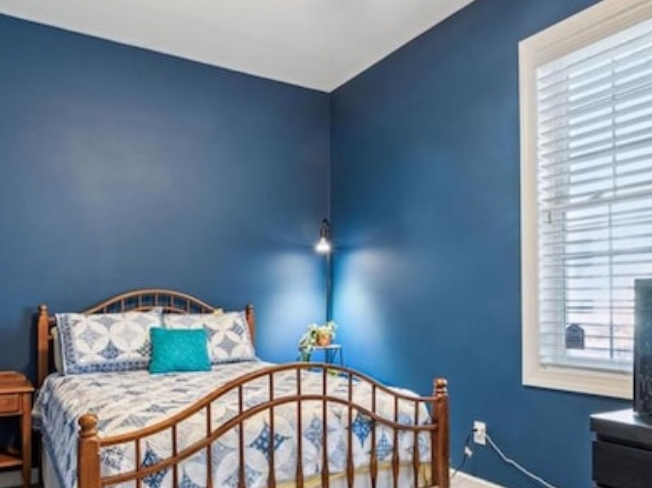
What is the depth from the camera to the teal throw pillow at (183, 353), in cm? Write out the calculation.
Edges: (149, 351), (209, 351)
Actual span across the line of sight ≈ 36.6 cm
Apparent span = 209 - 149 = 60 px
Focal length ≈ 530 px
Distance = focal length × actual span / apparent span = 530 × 36.6 / 60 = 323.3 cm
